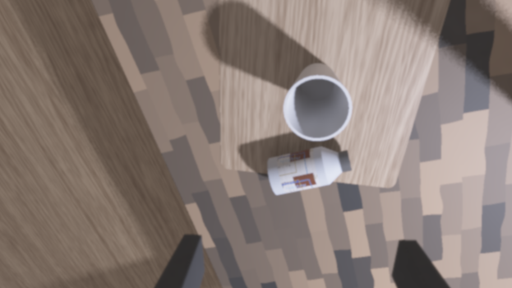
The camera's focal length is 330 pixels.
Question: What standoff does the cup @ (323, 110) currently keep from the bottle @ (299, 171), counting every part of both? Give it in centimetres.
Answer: 6

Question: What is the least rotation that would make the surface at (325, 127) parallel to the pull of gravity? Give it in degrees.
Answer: 6

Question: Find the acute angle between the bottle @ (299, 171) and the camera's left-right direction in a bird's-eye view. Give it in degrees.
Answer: 19

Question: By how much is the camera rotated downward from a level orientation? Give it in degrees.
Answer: 63

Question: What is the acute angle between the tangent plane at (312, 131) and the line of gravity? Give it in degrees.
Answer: 6

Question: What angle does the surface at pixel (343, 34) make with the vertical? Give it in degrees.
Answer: 90

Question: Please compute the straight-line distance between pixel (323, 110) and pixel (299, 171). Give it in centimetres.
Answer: 9

